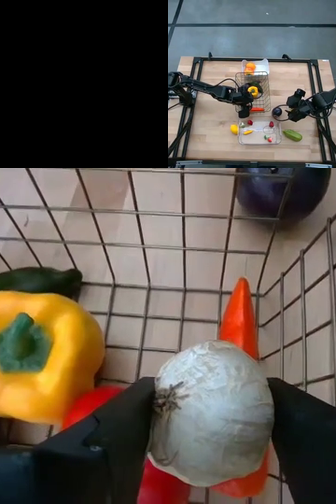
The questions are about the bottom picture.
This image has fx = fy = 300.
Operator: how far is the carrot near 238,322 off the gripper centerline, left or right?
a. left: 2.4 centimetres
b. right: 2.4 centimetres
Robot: b.
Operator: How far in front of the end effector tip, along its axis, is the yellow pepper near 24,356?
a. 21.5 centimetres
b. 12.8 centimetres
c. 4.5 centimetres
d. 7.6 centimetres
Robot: c.
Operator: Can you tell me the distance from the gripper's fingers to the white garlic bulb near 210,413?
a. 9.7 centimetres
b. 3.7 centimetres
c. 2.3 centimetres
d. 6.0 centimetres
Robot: c.
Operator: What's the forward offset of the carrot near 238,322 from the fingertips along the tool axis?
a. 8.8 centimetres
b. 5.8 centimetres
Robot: a.
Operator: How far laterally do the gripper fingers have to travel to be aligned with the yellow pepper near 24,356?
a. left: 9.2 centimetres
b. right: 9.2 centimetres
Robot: a.
